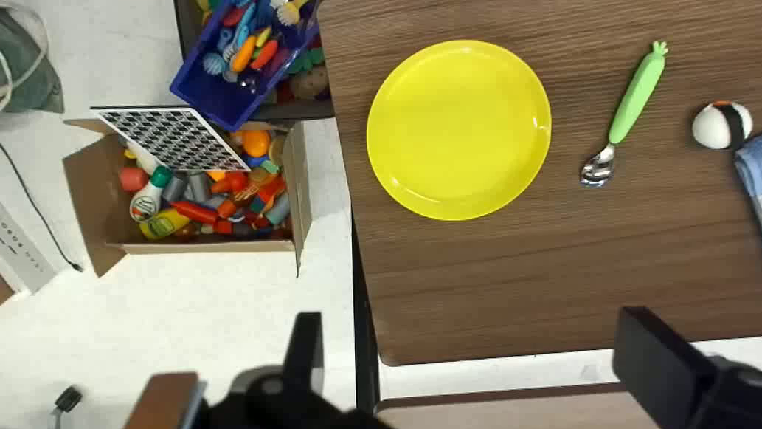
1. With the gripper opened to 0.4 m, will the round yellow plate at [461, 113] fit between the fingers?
yes
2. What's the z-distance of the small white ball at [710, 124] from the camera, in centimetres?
52.3
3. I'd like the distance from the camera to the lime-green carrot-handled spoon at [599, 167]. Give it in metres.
0.568
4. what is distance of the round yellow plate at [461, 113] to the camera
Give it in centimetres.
55.8
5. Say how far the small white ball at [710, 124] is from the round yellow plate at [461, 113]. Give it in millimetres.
239
